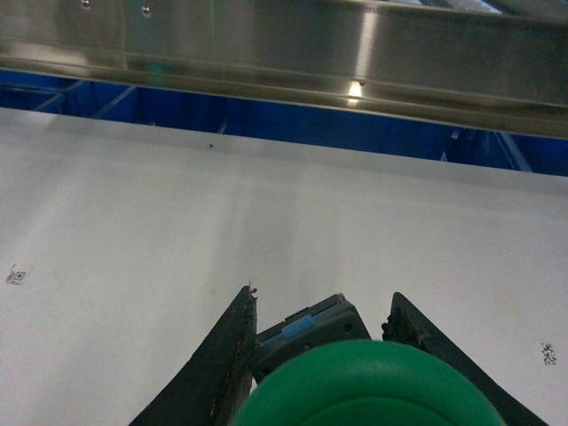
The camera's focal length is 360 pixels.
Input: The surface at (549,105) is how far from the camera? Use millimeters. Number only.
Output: 302
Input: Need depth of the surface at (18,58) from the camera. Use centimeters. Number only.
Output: 36.1
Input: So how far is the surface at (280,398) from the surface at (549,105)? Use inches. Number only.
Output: 14.0
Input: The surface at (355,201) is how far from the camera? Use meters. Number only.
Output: 0.388
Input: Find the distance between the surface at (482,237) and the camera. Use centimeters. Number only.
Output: 36.9
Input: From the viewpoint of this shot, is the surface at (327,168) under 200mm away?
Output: No.
